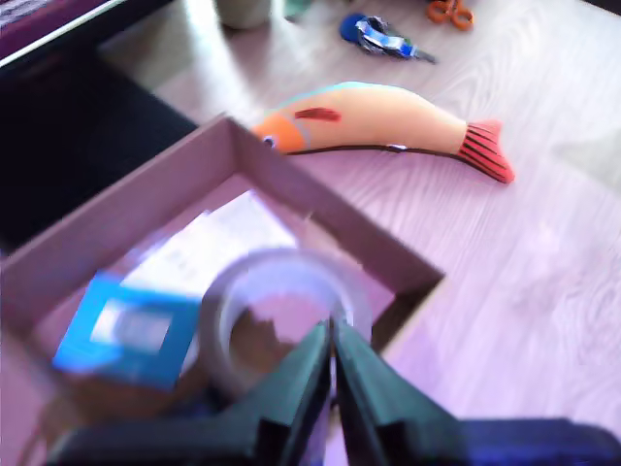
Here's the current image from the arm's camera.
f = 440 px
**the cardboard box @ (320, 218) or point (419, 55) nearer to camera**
cardboard box @ (320, 218)

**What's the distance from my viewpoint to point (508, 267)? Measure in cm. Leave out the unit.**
35.4

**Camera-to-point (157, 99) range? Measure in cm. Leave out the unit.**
40.4

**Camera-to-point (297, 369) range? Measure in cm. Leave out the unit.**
9.9

